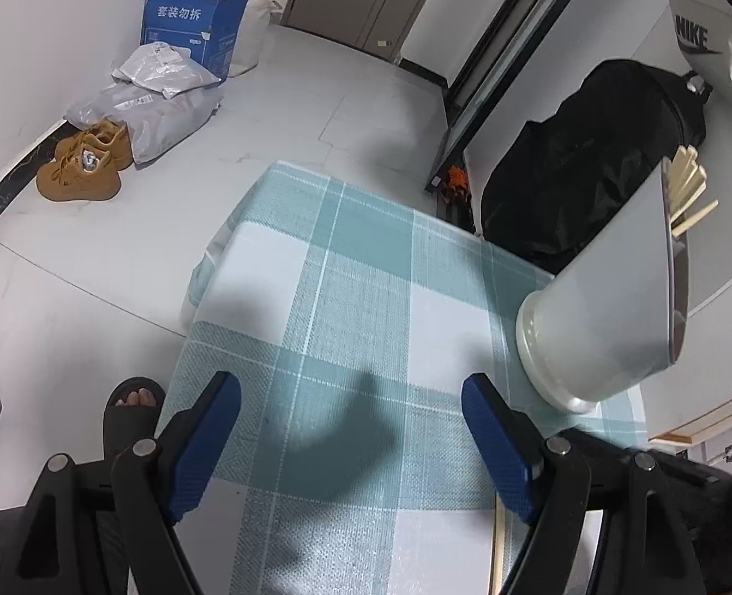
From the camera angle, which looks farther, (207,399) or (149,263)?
(149,263)

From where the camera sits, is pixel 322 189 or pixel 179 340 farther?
pixel 179 340

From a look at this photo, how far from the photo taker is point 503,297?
0.268 meters

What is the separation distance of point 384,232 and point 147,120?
77.8cm

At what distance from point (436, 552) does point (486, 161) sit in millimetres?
1150

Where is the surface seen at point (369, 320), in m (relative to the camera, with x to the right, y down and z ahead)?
(0.002, 0.014, 0.199)

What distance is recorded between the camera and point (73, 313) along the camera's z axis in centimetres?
45.6

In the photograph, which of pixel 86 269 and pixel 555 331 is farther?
pixel 86 269

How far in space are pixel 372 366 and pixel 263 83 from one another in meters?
1.382

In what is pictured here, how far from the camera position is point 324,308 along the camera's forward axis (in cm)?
19.1

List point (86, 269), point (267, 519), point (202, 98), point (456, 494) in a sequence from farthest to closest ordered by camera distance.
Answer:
point (202, 98) → point (86, 269) → point (456, 494) → point (267, 519)

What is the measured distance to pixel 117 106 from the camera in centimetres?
61.4

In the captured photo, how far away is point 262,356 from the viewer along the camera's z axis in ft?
0.524

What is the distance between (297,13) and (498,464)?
8.498 feet

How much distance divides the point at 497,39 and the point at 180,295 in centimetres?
197.5

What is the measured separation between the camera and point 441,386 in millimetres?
195

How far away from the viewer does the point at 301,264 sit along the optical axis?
0.200 metres

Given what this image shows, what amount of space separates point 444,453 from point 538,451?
0.359 ft

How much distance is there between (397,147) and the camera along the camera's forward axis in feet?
3.987

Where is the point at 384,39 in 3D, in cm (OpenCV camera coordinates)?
(15.2, -173.6, 177.8)

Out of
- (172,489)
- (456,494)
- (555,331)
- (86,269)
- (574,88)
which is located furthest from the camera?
(574,88)

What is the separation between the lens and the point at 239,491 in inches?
4.75

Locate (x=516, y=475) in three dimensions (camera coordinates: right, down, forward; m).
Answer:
(0.039, 0.045, 0.071)
